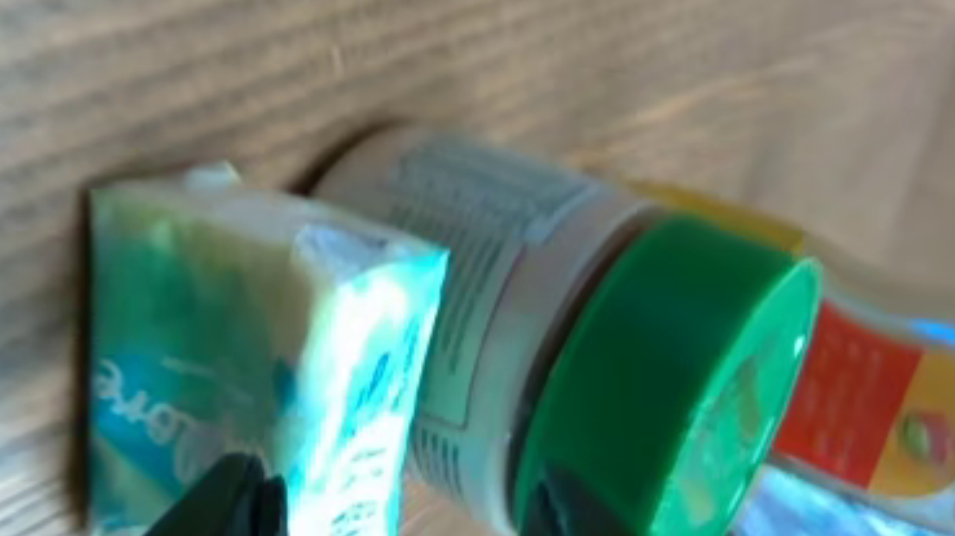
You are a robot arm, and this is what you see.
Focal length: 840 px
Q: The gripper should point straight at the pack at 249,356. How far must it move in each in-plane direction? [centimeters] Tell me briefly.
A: Approximately 1.8 centimeters to the left and 0.4 centimeters up.
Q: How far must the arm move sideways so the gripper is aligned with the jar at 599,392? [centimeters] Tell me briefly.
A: Roughly 3.1 centimeters to the right.
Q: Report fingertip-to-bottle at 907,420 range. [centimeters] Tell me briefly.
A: 15.6 centimeters.
